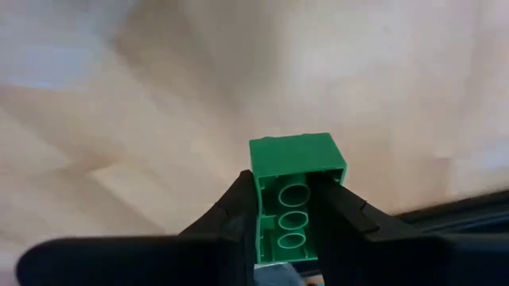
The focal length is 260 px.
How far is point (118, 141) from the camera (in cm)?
19.3
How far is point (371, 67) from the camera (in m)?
0.159
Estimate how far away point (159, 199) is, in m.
0.244
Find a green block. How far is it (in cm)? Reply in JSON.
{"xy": [287, 157], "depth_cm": 9.5}
